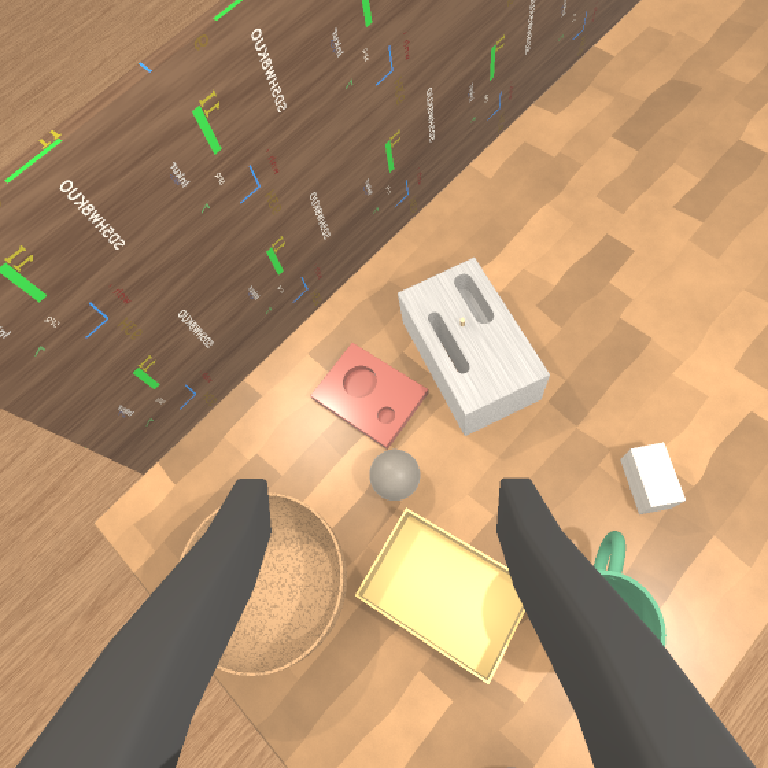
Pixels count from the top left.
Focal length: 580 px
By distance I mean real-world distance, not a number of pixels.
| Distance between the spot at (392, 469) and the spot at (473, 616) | 0.143 meters |
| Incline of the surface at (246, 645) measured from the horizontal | 56 deg |
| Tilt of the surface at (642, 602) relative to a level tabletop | 89 deg |
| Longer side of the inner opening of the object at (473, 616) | 0.123 meters |
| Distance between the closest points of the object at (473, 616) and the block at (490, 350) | 0.091 meters |
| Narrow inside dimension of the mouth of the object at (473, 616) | 0.082 meters |
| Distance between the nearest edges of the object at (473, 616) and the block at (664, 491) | 0.115 meters |
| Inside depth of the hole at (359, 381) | 0.009 meters |
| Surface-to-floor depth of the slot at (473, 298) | 0.028 meters |
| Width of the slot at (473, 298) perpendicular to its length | 0.018 meters |
